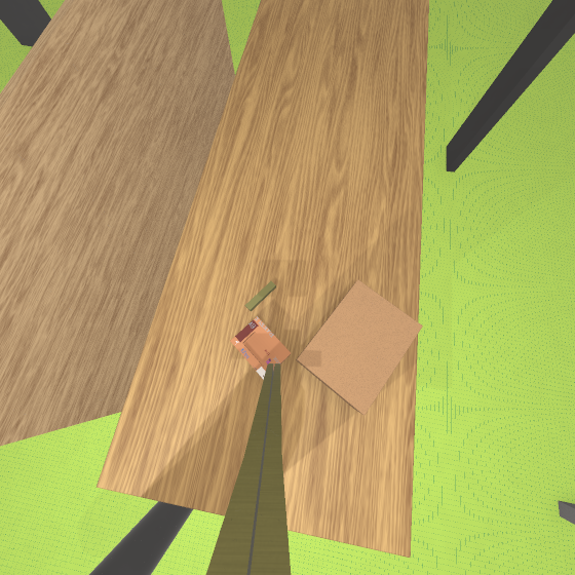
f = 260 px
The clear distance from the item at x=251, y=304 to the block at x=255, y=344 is 28 mm.
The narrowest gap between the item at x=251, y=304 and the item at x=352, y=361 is 124 mm.
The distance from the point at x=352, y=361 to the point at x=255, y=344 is 173 mm.
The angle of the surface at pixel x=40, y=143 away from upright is 0°.
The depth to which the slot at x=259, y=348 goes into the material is 7 mm.
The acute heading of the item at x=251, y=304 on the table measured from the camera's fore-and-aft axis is 45°.
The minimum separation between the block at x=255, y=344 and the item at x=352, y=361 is 14 mm.
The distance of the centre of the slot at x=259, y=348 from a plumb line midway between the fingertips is 51 mm.
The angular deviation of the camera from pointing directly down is 17°.
